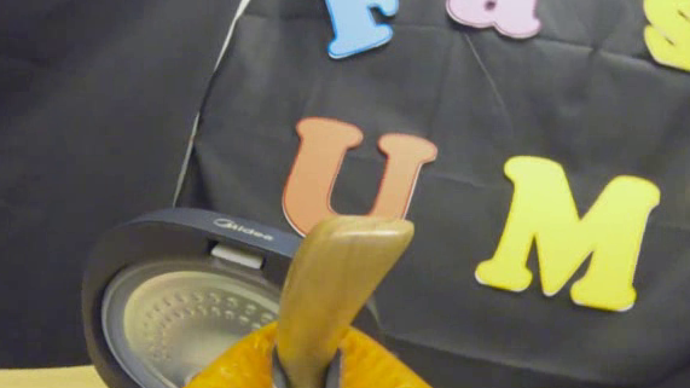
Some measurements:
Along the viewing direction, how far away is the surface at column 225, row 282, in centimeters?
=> 18.2
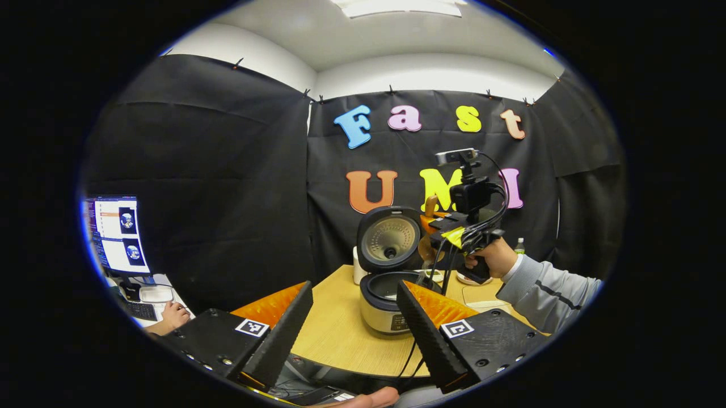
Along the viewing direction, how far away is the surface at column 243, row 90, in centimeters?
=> 63.0
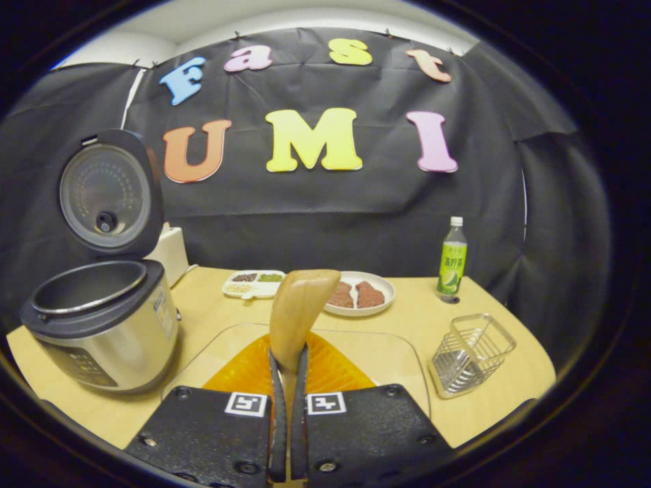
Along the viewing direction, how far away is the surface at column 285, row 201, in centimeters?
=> 75.0
